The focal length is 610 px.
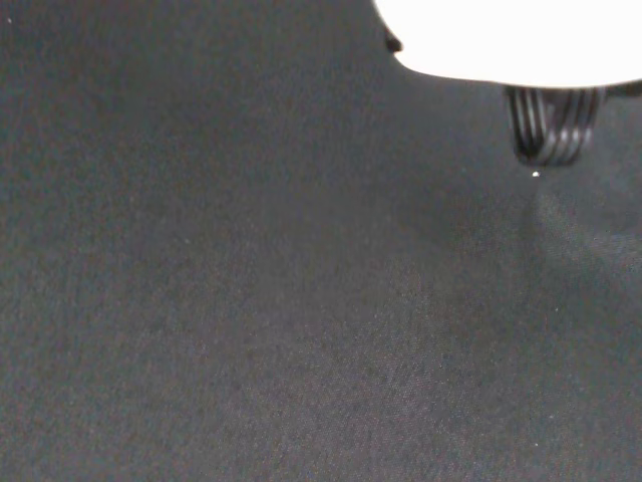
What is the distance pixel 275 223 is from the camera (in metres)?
0.221

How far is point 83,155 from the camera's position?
220mm

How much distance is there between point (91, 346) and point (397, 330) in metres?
0.111

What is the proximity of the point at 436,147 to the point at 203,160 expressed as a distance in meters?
0.084

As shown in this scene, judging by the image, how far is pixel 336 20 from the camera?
0.712ft

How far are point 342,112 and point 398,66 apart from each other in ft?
0.084

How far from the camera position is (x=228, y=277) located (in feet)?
0.730

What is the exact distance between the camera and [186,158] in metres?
0.220

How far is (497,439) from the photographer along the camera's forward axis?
0.741 ft

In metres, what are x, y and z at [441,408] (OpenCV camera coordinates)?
(0.043, 0.061, 0.225)

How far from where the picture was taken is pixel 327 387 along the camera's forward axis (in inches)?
8.84

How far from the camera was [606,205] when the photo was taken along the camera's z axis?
0.727 ft

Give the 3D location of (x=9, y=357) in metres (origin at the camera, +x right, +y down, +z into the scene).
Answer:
(-0.113, 0.042, 0.223)

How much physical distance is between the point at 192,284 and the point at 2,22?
0.372 feet

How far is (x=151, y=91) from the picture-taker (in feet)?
0.717

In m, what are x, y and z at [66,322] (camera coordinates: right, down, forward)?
(-0.093, 0.029, 0.223)

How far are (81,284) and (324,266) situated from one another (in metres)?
0.088

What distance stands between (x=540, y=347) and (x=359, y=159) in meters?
0.095
